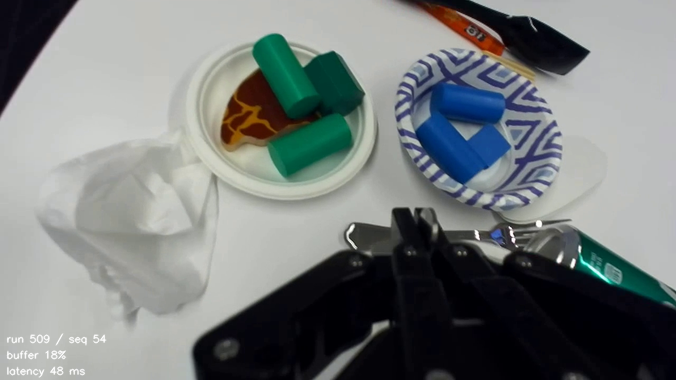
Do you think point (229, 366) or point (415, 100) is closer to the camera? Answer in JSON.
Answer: {"value": "point (229, 366)"}
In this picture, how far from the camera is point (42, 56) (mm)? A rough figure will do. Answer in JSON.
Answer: {"value_mm": 292}
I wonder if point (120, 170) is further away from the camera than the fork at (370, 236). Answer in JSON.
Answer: {"value": false}
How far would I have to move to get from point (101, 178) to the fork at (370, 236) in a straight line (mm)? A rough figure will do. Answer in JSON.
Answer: {"value_mm": 182}
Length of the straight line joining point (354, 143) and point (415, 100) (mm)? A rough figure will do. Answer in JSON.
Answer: {"value_mm": 69}
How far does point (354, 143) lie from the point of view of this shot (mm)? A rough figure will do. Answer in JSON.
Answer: {"value_mm": 316}
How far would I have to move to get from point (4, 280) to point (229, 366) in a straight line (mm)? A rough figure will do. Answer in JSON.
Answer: {"value_mm": 239}
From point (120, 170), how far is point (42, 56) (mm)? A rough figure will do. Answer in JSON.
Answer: {"value_mm": 146}
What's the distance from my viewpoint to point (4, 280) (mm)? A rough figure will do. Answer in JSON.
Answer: {"value_mm": 235}
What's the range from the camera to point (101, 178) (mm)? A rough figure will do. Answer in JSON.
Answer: {"value_mm": 212}
